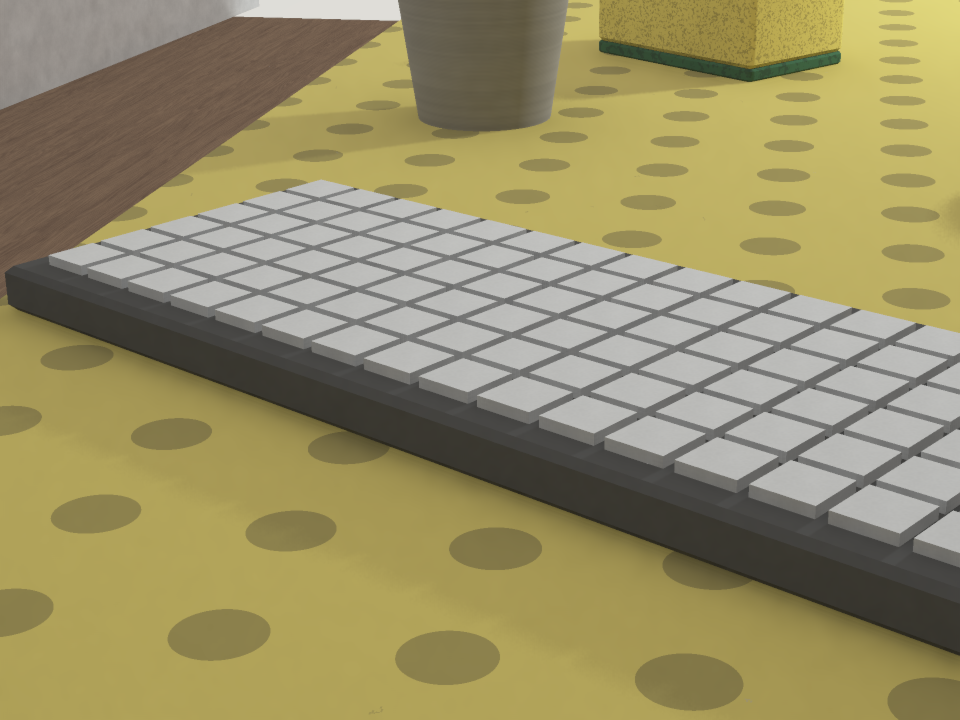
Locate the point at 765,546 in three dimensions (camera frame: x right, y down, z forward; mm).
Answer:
(58, 38, 350)

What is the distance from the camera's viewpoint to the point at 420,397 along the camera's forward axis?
1.362 feet

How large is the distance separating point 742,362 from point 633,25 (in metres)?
0.464

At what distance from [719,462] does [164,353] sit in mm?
172

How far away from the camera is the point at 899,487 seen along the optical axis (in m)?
0.359

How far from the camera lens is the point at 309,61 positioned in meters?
4.856

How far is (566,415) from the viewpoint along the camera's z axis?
39.6cm

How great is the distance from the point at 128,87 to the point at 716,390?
4.325m

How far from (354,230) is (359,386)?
12.1 cm

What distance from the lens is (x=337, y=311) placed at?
0.465 meters

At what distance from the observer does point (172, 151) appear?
391.0 centimetres

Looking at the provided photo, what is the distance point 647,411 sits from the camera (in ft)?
1.314

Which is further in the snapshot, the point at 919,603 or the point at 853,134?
the point at 853,134

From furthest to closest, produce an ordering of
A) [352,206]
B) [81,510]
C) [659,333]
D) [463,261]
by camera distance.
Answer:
[352,206]
[463,261]
[659,333]
[81,510]

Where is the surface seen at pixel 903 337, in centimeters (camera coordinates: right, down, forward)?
(10.9, -0.6, 44.8)

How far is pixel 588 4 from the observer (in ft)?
3.347

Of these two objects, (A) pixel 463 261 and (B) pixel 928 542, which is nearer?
(B) pixel 928 542
